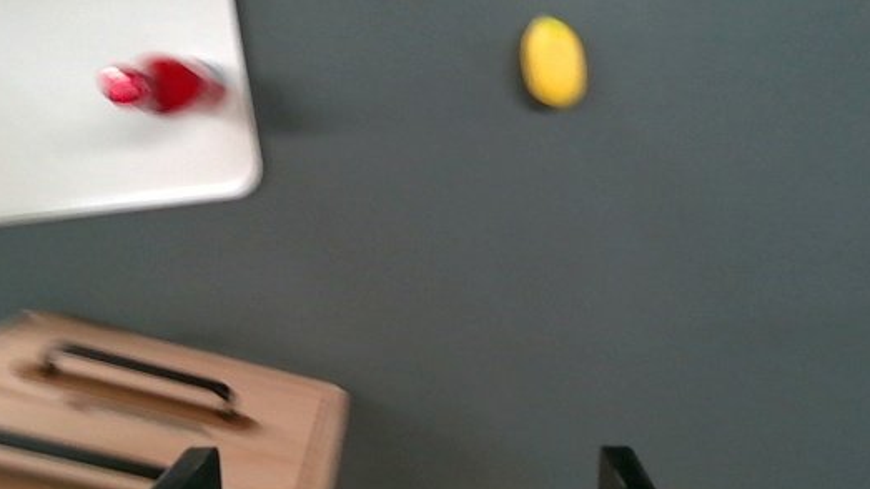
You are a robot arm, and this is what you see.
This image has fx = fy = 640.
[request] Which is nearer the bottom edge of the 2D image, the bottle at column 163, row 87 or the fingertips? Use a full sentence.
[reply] The fingertips are nearer the bottom of the 2D image than the bottle at column 163, row 87.
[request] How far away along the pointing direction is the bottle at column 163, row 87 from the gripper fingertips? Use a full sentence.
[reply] To be level with the bottle at column 163, row 87, the gripper must still advance 14.2 in.
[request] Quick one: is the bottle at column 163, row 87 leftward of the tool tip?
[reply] Yep
